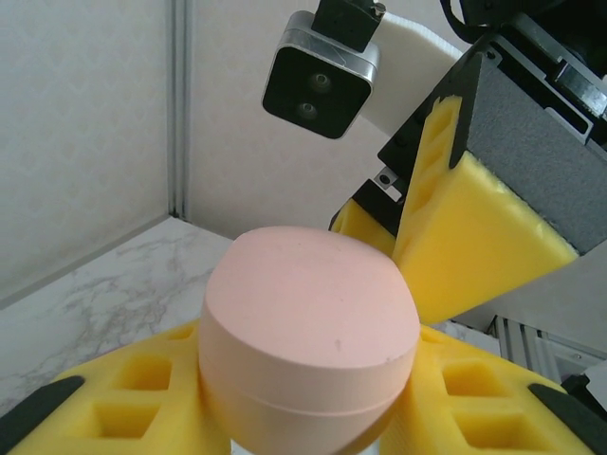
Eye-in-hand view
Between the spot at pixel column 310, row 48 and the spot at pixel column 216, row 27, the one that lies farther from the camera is the spot at pixel column 216, row 27.
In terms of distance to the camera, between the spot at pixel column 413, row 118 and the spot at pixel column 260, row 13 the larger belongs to the spot at pixel column 260, row 13.
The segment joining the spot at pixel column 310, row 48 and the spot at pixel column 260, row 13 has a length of 61.2 cm.
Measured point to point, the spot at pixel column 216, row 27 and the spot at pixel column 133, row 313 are 53.7 cm apart.
